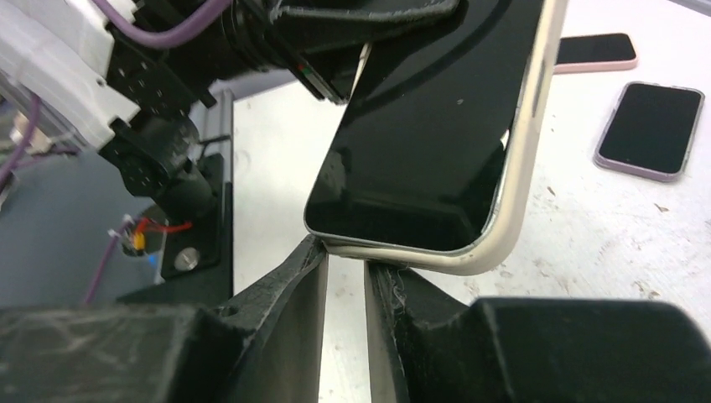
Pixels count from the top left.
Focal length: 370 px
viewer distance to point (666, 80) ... 17.3 inches
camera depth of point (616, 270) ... 12.1 inches
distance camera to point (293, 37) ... 6.5 inches
